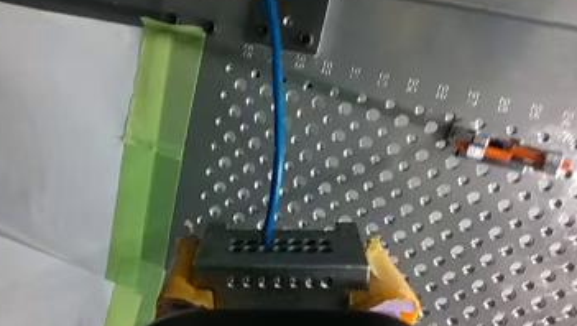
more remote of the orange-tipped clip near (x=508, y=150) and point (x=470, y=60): point (x=470, y=60)
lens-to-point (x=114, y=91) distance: 39.2 cm
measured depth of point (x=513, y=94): 33.2 cm
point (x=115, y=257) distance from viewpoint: 40.7 cm
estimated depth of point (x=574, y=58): 32.3 cm
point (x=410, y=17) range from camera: 34.1 cm
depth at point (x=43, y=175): 41.6 cm
